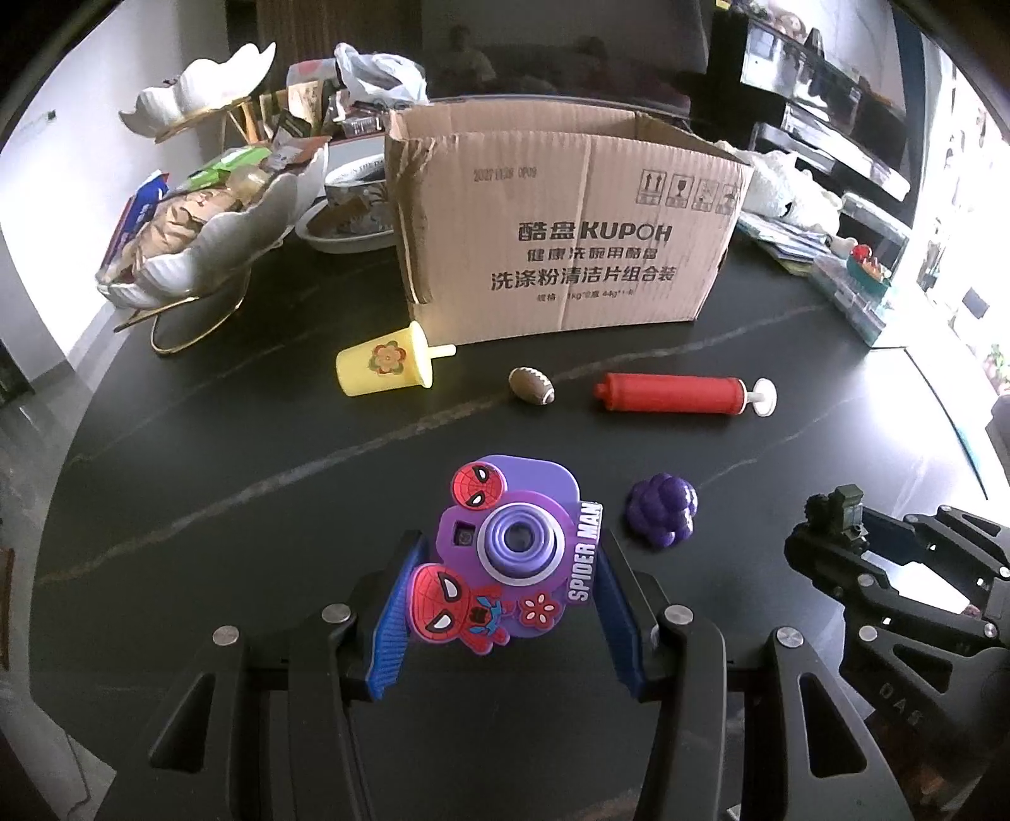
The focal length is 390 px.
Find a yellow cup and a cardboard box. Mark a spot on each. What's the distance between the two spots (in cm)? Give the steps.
Yellow cup: at (394, 360), depth: about 22.2 cm
Cardboard box: at (538, 215), depth: about 19.4 cm
Gap in the image plane: about 11.6 cm
Depth gap = 22.2 - 19.4 = 2.8 cm
Straight-line distance = sqrt(gap in the image plane^2 + depth gap^2) = sqrt(11.6^2 + 2.8^2) = 11.9 cm
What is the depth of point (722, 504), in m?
0.21
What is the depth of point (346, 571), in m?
0.18
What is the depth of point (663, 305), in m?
0.28
